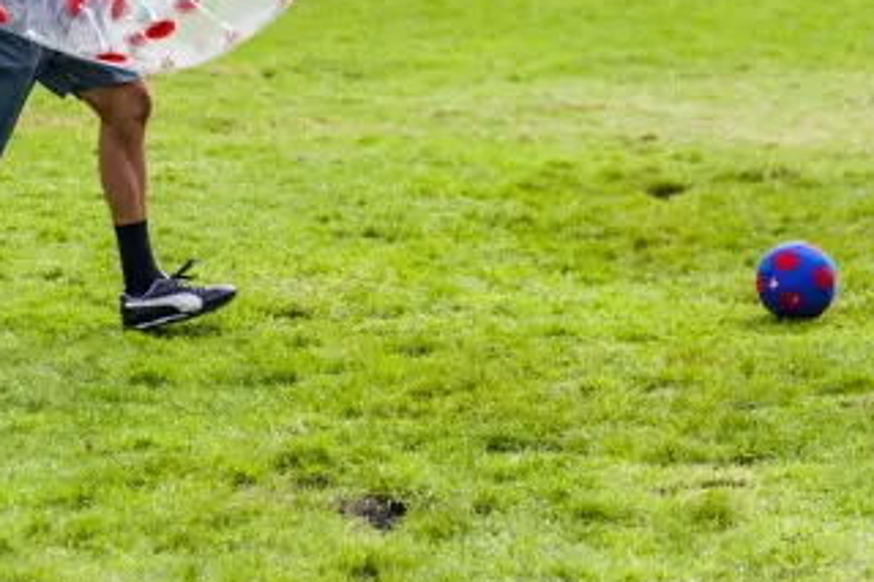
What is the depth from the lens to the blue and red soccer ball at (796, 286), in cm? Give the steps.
Opposite edges: (755, 281), (837, 281)
Real size parallel to the image plane ≈ 26.5 cm
Size in the image = 837 − 755 = 82 px
Focal length ≈ 2830 px
Distance = focal length × real size / size in the image = 2830 × 26.5 / 82 = 914.6 cm
